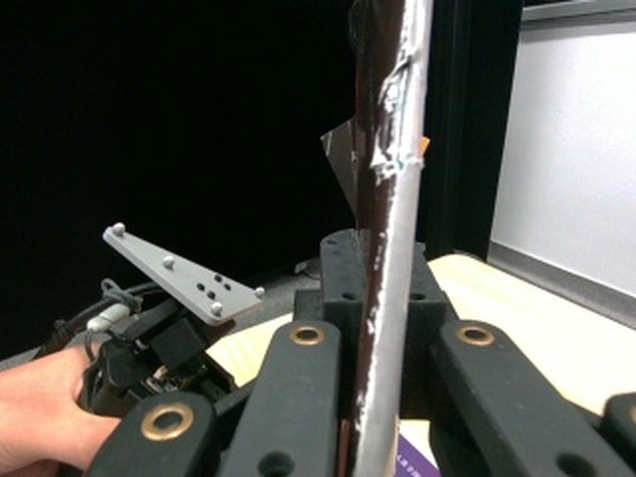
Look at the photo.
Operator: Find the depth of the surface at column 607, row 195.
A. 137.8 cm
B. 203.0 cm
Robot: A
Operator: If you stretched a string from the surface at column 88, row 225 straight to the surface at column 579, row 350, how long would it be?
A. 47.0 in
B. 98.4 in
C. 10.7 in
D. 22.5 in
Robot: A
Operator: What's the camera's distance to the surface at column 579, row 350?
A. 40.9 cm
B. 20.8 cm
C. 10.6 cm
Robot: A
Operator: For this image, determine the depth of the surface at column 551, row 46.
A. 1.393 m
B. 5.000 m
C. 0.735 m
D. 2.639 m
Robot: A
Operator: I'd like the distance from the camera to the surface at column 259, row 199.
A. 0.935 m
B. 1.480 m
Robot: B
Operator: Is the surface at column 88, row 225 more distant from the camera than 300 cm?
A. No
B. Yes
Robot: A
